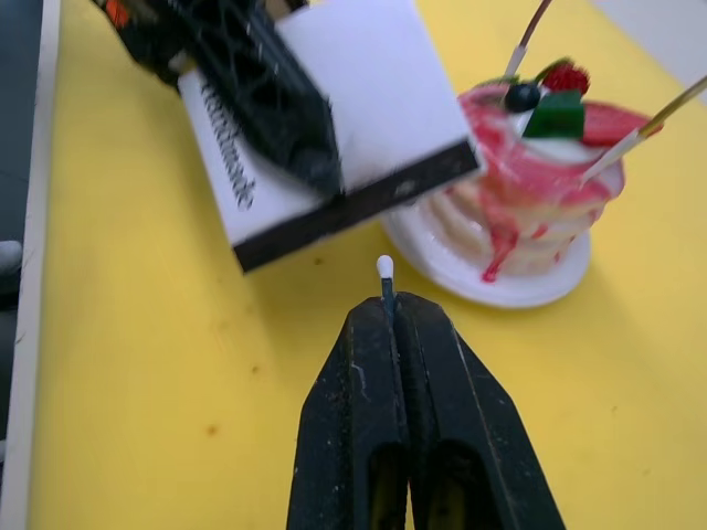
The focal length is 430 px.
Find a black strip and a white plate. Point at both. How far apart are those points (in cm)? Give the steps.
Black strip: pixel (455, 160), depth: about 12.9 cm
White plate: pixel (411, 234), depth: about 21.9 cm
Gap across the image: about 1.7 cm
Depth gap = 21.9 - 12.9 = 9.0 cm
Distance = sqrt(gap across the image^2 + depth gap^2) = sqrt(1.7^2 + 9.0^2) = 9.2 cm
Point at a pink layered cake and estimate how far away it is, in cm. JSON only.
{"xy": [514, 220], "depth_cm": 18.5}
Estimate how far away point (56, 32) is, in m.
0.298
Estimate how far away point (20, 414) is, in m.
0.159
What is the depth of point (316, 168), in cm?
12.9
